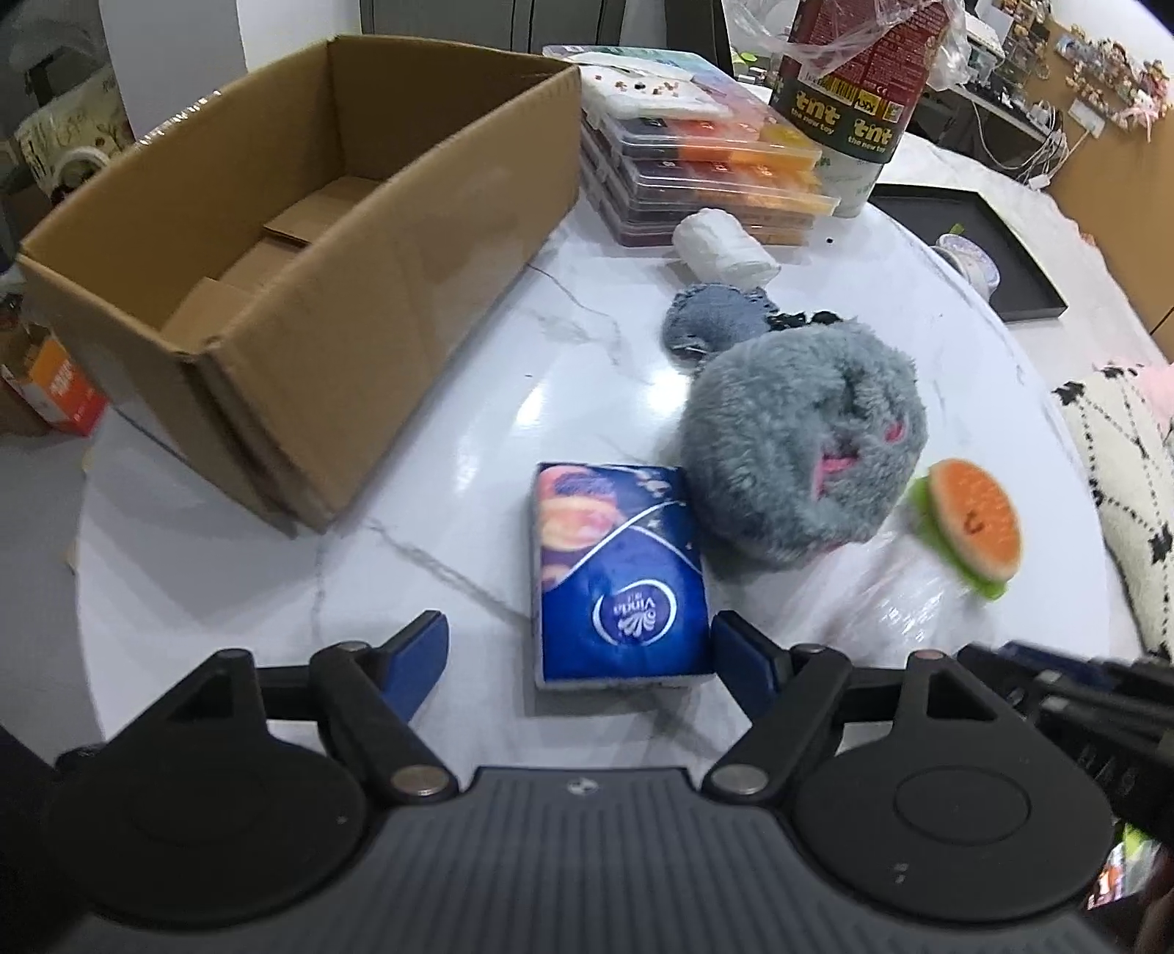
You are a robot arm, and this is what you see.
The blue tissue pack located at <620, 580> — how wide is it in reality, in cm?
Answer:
approximately 4.7 cm
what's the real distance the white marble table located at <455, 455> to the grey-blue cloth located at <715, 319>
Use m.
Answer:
approximately 0.126 m
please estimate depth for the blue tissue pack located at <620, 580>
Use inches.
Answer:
approximately 5.8 in
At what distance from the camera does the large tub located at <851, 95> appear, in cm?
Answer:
approximately 24.4 cm
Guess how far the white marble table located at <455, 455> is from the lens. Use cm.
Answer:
approximately 20.1 cm
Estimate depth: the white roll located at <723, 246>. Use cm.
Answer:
approximately 23.8 cm
